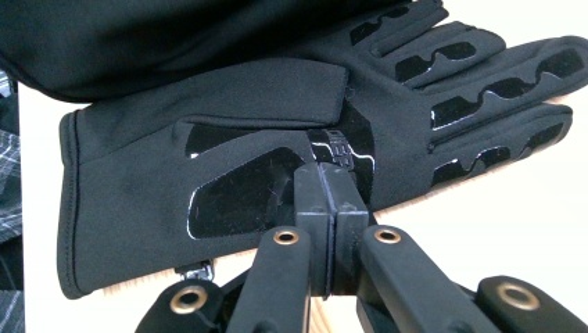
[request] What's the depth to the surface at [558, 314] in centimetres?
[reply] 3.7
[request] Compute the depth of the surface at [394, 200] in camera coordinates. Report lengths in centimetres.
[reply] 12.2
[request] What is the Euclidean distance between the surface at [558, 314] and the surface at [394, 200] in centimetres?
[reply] 8.5
